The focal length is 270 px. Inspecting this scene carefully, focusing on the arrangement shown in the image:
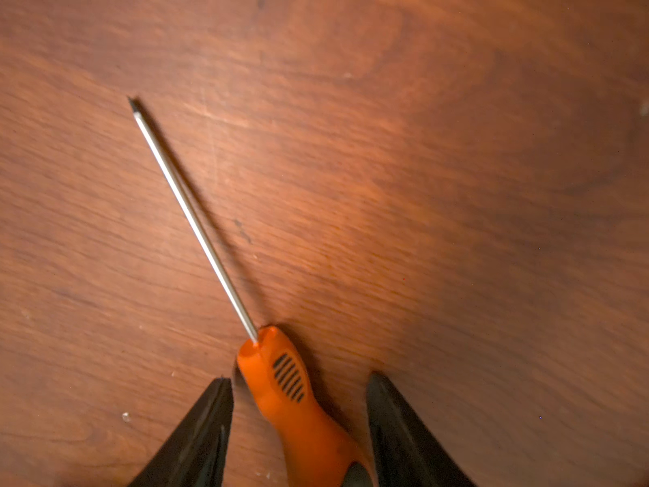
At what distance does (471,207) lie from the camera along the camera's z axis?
0.249 ft

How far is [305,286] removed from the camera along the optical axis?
0.09m

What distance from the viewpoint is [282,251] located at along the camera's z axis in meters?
0.08

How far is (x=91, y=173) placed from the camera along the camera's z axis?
0.08m

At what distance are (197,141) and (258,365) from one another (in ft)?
0.21

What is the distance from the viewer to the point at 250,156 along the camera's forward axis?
0.245 ft

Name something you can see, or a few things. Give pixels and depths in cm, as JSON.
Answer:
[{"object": "orange-handled screwdriver", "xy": [291, 404], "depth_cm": 8.1}]

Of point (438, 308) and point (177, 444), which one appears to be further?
point (438, 308)

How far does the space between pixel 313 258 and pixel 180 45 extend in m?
0.06

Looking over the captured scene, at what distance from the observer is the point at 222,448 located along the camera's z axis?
8.2 cm

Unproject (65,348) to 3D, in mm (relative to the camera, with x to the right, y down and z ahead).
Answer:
(-104, 39, 102)

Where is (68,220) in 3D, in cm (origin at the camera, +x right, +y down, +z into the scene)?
(-8.5, -0.7, 8.4)

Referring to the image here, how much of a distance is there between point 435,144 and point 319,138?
0.03m

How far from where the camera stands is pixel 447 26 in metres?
0.06

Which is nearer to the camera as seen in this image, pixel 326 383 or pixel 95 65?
pixel 95 65

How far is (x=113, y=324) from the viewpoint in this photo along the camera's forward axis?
0.10 m

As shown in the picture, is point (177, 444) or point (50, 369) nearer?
point (177, 444)

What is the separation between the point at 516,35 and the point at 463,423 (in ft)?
0.35
